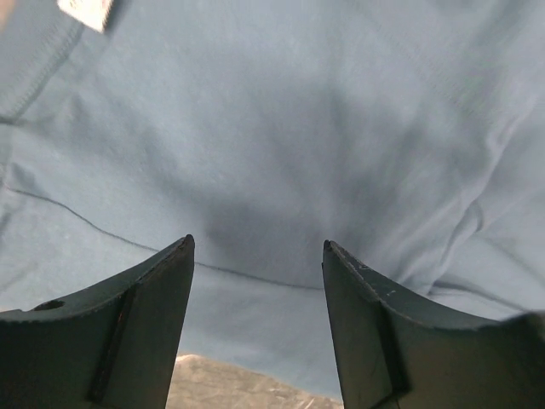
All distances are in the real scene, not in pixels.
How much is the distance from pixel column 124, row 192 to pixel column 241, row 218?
6.6 cm.
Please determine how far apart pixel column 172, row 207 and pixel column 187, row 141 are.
3.8 cm.
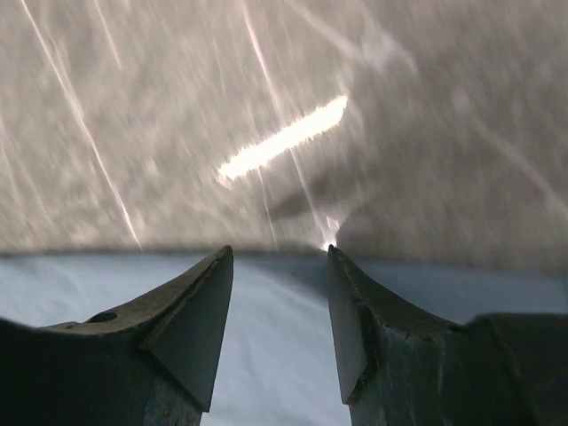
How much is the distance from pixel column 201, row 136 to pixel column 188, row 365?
9.9 cm.
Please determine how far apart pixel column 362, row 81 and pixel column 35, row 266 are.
28.8 cm.
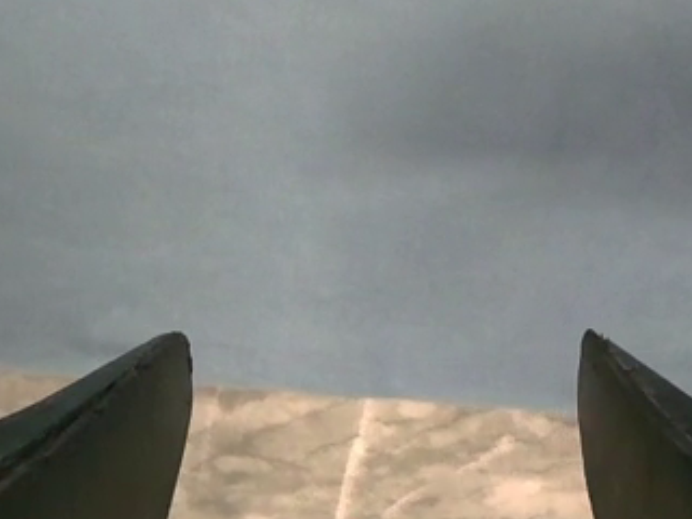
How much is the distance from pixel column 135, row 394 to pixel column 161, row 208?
9.4 cm.
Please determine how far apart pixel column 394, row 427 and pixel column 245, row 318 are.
5.0 cm.
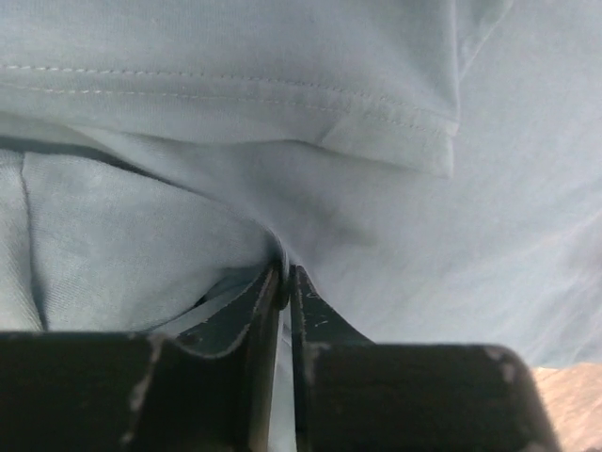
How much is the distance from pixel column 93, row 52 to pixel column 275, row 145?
6.3 cm.
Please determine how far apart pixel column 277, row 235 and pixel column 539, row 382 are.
29.0 cm.
